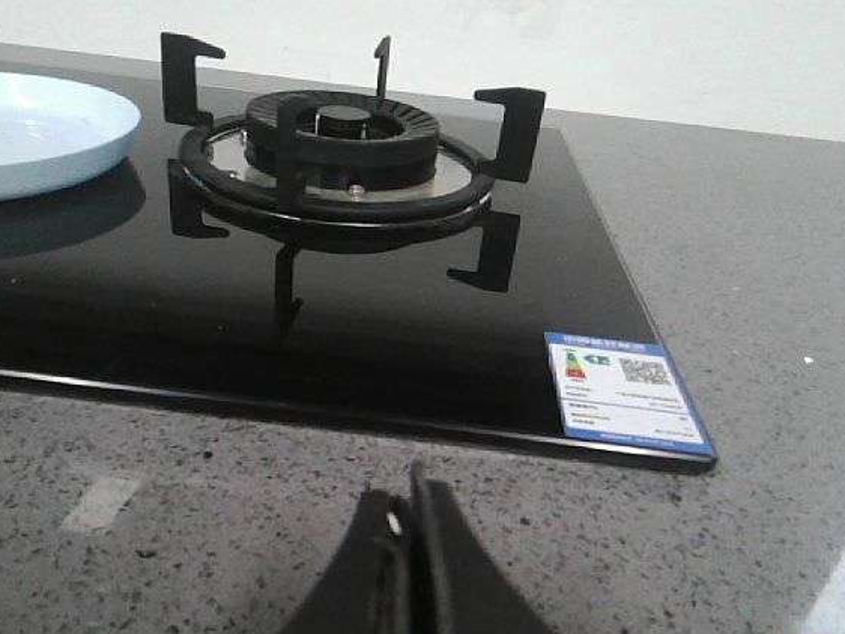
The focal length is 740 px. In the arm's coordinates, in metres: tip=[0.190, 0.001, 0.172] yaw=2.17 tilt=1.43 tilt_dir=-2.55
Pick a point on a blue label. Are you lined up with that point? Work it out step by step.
Blue label: at (623, 392)
Spot straight below the gripper: below the image
Gap right in the image: about 0.078 m
Gap up in the image: about 0.128 m
Image right, in the arm's axes = (cos(yaw), sin(yaw)) = (cos(2.17), sin(2.17)) = (-0.564, 0.826)
Image up, in the arm's axes = (-sin(yaw), cos(yaw)) = (-0.826, -0.564)
Move = gap right * image right + gap up * image up = 0.078 * (-0.564, 0.826) + 0.128 * (-0.826, -0.564) = (-0.150, -0.008) m
Goal = tip + move = (0.190, 0.001) + (-0.150, -0.008) = (0.040, -0.007) m
Distance to move = sqrt((-0.150)^2 + (-0.008)^2) = 0.150 m
Lined up (within 0.02 m)? 0.150 >= 0.02, so no
